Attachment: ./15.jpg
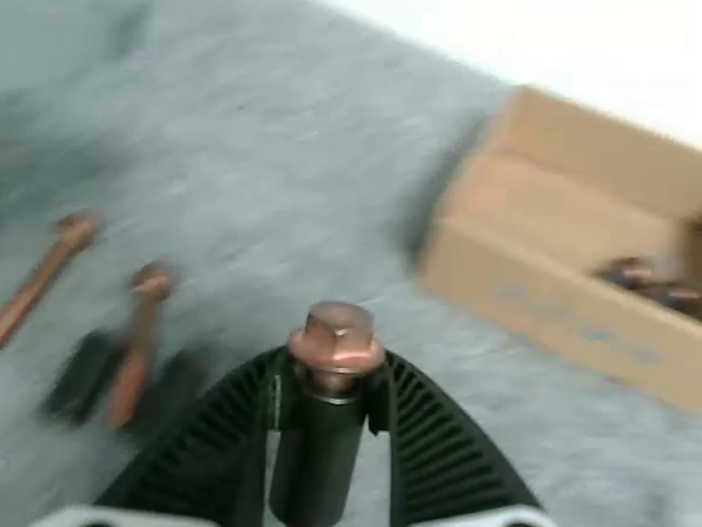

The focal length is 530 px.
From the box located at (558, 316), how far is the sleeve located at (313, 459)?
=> 16.6 centimetres
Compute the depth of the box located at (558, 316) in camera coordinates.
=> 24.5 centimetres
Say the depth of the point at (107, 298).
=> 24.9 centimetres
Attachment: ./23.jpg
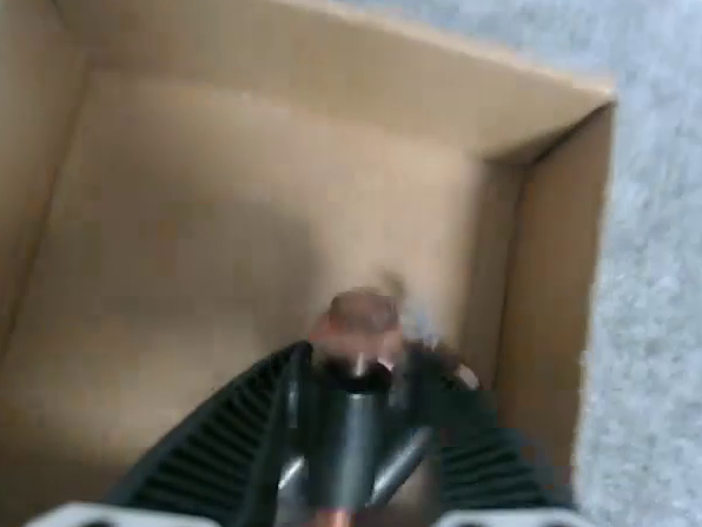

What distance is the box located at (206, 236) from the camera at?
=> 17.6 centimetres
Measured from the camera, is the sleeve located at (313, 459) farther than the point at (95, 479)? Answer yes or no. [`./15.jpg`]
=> no
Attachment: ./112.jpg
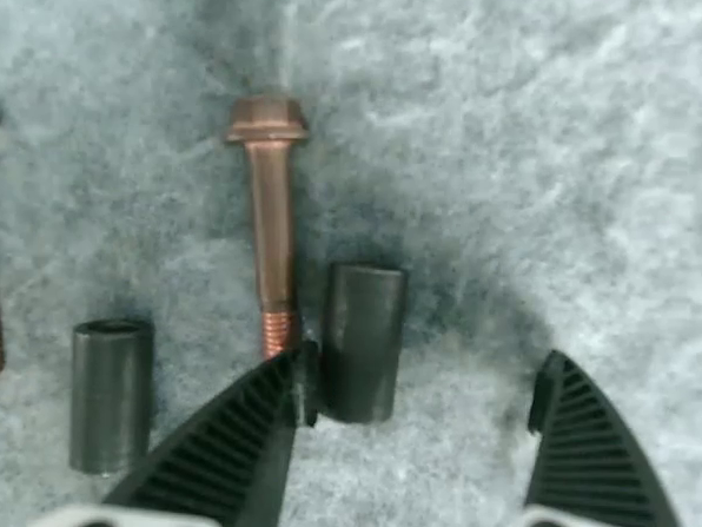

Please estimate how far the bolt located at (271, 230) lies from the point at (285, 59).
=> 4.0 centimetres
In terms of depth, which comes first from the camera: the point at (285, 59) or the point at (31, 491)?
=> the point at (285, 59)
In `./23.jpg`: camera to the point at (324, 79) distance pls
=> 16.9 centimetres
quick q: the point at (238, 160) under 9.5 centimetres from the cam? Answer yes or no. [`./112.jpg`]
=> no
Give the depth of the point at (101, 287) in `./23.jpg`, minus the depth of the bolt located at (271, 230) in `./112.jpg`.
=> 4.9 centimetres
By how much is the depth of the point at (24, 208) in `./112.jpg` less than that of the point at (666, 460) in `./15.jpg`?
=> 9.6 centimetres
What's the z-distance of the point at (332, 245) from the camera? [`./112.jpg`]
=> 12.6 centimetres
